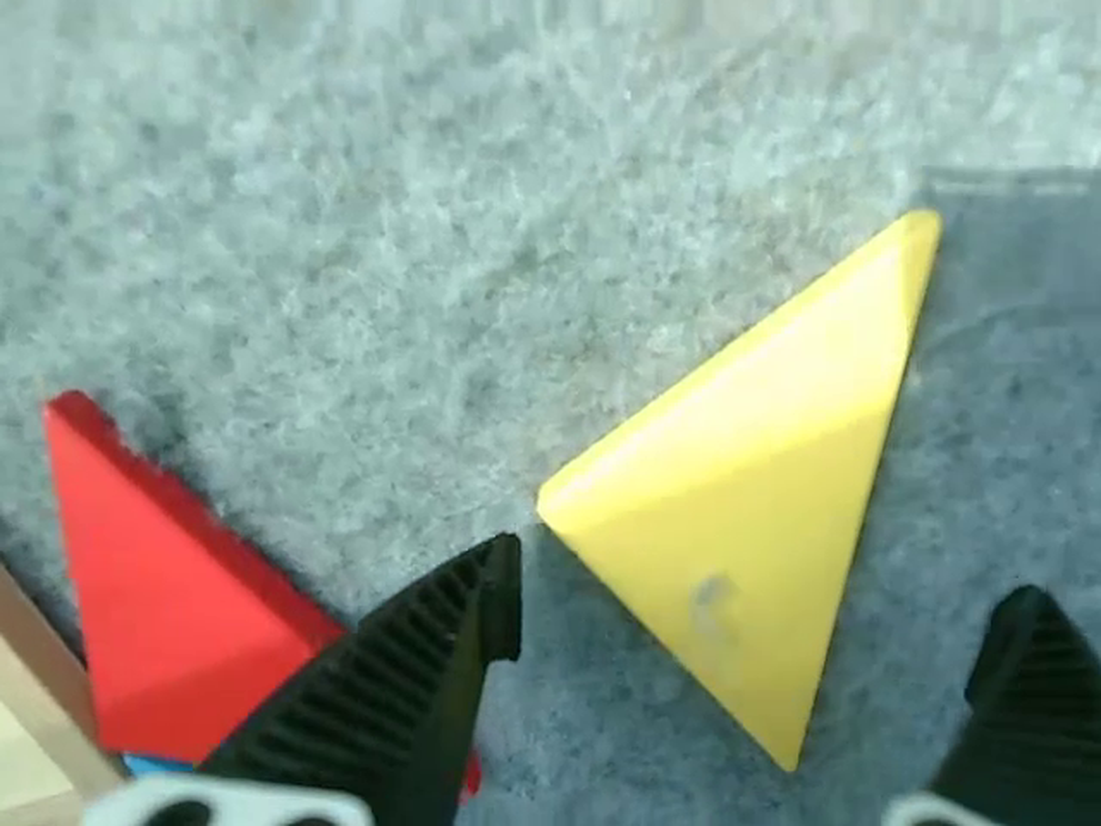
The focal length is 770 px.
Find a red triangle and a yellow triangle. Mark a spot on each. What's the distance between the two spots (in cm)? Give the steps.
Red triangle: pixel (196, 628), depth ≈ 12.8 cm
Yellow triangle: pixel (716, 508), depth ≈ 11.7 cm
Difference in the image plane ≈ 8.6 cm
Depth difference = 12.8 − 11.7 = 1.1 cm
Straight-line distance = √(difference in the image plane² + depth difference²) = √(8.6² + 1.1²) = 8.7 cm
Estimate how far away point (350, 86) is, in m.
0.104
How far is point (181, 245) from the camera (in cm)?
11.3
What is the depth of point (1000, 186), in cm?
10.5
